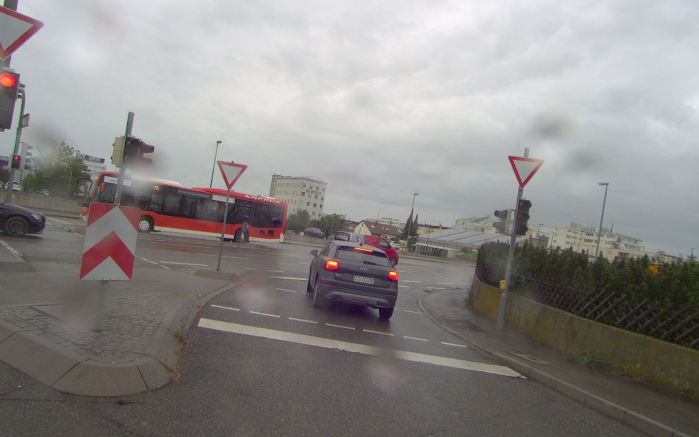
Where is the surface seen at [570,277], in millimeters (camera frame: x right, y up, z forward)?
(4612, -1196, 8855)

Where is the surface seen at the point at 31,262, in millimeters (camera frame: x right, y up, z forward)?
(-6877, -919, 8639)

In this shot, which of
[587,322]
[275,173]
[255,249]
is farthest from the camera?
[255,249]

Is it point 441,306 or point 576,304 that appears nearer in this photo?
point 576,304

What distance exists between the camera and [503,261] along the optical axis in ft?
37.1

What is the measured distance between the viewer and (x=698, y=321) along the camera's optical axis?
622 centimetres

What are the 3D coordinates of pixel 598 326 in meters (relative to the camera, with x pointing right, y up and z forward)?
(4.44, -1.86, 7.57)

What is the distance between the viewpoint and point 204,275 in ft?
34.9

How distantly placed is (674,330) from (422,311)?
6.05 metres

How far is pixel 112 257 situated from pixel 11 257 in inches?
226

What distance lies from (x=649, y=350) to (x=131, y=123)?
997 cm

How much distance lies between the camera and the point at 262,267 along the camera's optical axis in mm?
15771

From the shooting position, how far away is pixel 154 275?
9599mm

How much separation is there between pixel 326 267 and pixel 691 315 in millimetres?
6138

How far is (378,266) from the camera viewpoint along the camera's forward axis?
8.66m

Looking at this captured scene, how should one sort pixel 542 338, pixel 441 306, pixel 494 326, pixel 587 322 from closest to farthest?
1. pixel 587 322
2. pixel 542 338
3. pixel 494 326
4. pixel 441 306

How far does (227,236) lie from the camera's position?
25629mm

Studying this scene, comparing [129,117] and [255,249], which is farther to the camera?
[255,249]

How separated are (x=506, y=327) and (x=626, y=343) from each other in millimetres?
3610

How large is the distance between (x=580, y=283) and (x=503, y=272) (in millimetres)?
3093

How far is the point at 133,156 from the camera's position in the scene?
26.2 ft

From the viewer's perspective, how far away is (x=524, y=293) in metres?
10.5

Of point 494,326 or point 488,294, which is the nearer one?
point 494,326
